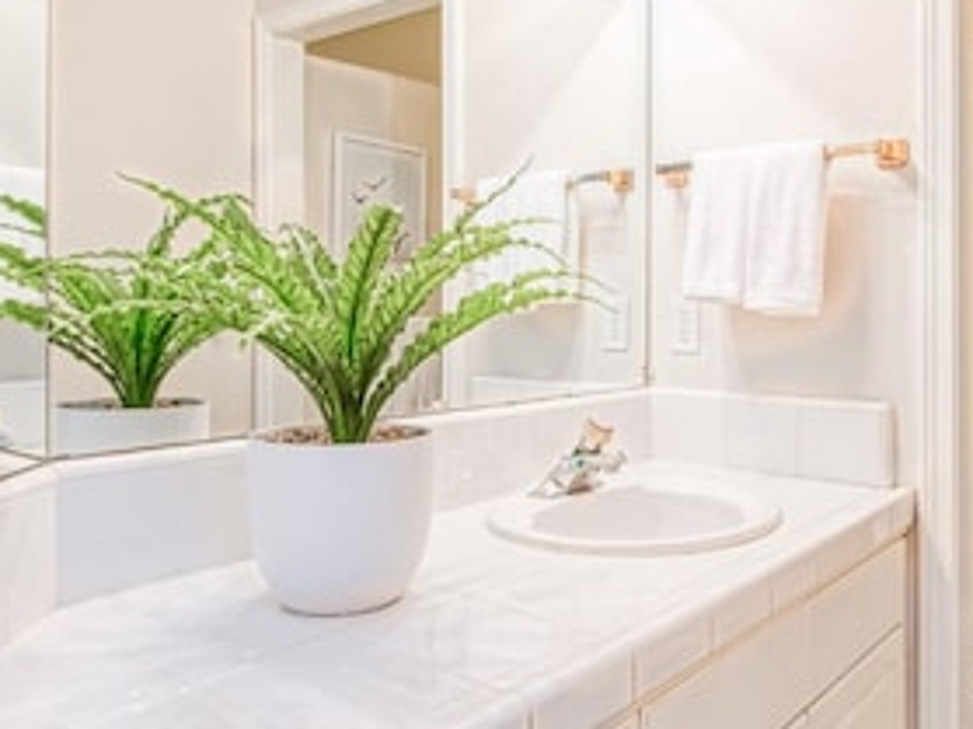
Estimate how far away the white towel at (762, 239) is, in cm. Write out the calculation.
Opposite edges: (759, 144), (759, 313)
Real size ~ 30.6 cm
Apparent size = 313 - 144 = 169 px
Focal length ~ 900 px
Distance from the camera = focal length * real size / apparent size = 900 * 30.6 / 169 = 163.0 cm
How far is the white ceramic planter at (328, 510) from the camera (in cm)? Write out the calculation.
Opposite edges: (309, 430), (309, 617)
Real size ~ 18.5 cm
Apparent size = 617 - 430 = 187 px
Distance from the camera = focal length * real size / apparent size = 900 * 18.5 / 187 = 89.0 cm
